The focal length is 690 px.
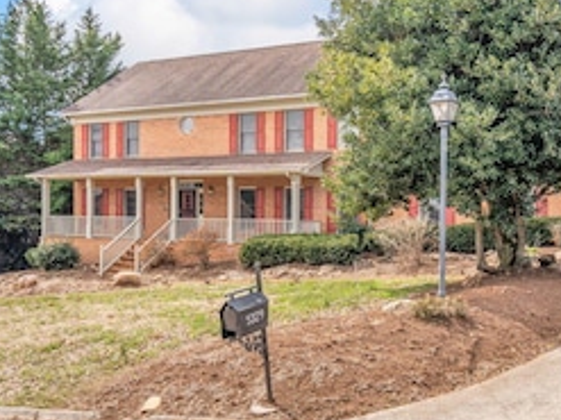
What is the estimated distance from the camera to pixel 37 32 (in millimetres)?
34337

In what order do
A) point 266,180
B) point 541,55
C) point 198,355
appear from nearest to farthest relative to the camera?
point 198,355 < point 541,55 < point 266,180

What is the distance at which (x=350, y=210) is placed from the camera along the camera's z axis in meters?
12.7

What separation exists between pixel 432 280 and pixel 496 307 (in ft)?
14.7

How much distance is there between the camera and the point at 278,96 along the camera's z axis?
24.6 meters

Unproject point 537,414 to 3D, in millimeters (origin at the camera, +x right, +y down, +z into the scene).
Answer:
(2191, 1743, 5665)

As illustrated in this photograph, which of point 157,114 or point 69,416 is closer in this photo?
point 69,416

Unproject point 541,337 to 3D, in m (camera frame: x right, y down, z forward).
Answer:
(3.20, 1.56, 8.14)

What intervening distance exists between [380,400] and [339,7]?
8483 mm

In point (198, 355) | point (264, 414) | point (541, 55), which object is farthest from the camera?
point (541, 55)

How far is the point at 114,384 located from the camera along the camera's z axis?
7008mm

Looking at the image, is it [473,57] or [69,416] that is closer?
[69,416]

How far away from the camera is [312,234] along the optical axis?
21.1 metres

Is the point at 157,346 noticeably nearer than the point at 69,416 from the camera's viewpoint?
No

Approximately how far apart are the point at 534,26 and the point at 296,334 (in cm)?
605

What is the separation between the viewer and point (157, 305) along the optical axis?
1245 centimetres

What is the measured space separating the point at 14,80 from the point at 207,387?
99.2ft

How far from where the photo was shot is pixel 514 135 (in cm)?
1016

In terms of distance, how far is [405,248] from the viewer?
15804mm

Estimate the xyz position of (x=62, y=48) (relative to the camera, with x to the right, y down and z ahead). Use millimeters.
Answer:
(-10915, -8146, 35810)

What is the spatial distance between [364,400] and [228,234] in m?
17.4

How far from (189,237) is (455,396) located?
17.8 meters

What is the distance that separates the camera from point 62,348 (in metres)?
8.86
